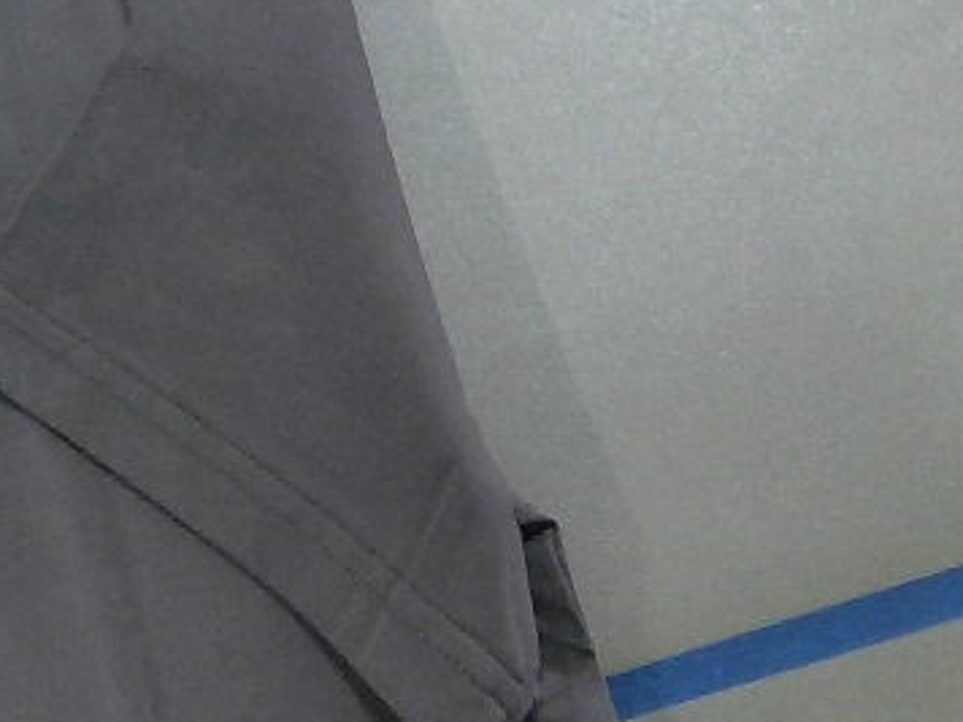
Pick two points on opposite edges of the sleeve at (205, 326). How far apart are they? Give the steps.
Actual span ≈ 10.9 cm
Opposite edges: (4, 395), (419, 253)
Apparent span = √((419 − 4)² + (395 − 253)²) = 439 px
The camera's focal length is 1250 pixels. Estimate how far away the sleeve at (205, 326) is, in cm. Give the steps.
Depth = focal length × actual span ÷ apparent span = 1250 × 10.9 ÷ 439 = 31.0 cm
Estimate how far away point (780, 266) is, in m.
0.271
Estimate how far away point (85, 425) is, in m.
0.306
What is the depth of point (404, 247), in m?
0.292
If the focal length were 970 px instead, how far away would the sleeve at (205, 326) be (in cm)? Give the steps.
Depth = focal length × actual span ÷ apparent span = 970 × 10.9 ÷ 439 = 24.1 cm
